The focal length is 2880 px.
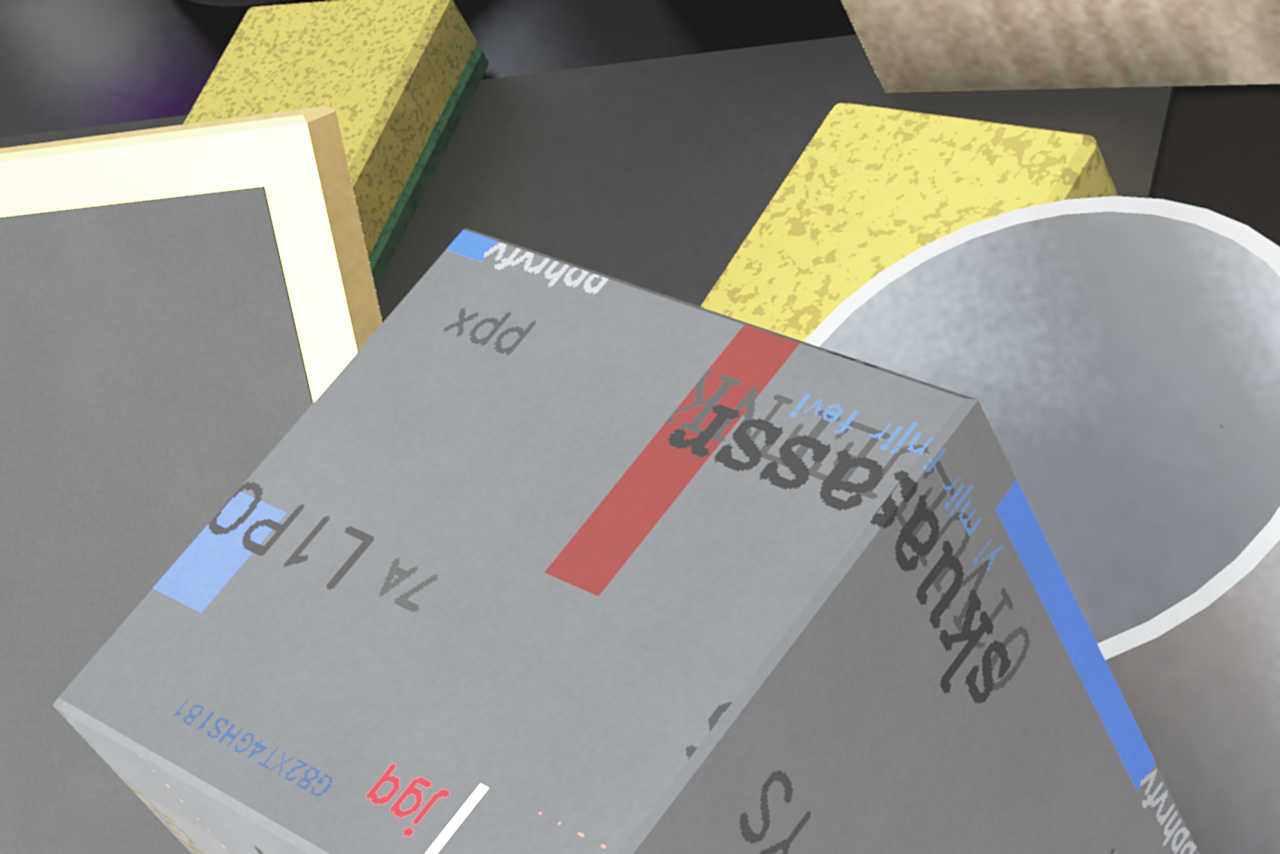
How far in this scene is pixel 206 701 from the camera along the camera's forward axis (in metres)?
0.28

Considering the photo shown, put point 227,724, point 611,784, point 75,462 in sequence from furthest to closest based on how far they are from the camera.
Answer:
point 75,462
point 227,724
point 611,784

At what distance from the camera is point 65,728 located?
448 mm

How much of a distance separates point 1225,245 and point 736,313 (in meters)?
0.15

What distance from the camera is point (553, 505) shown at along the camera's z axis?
0.28m

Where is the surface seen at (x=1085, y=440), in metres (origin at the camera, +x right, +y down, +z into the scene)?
(0.071, 0.002, 0.458)

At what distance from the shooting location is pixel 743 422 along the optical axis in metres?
0.28

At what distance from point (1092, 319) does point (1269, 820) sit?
0.264ft

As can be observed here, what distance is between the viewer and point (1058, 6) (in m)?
0.59

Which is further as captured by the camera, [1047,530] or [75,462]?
[1047,530]

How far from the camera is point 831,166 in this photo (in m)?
0.56

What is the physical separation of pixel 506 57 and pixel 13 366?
287mm

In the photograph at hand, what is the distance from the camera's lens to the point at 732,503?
0.895 feet

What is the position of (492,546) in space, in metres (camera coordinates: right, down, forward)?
(-0.014, 0.012, 0.282)

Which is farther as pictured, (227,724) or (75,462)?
(75,462)

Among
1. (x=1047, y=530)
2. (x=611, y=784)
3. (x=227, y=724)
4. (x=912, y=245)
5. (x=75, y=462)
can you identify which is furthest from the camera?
(x=912, y=245)

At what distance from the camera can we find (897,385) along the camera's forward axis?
27.4 cm

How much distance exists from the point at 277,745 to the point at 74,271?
16.1 centimetres

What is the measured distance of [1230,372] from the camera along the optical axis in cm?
43.6

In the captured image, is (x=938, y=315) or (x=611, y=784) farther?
(x=938, y=315)

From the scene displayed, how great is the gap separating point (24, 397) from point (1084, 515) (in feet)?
0.56

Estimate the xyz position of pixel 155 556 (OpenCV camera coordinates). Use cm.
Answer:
(-7.2, 1.9, 43.0)
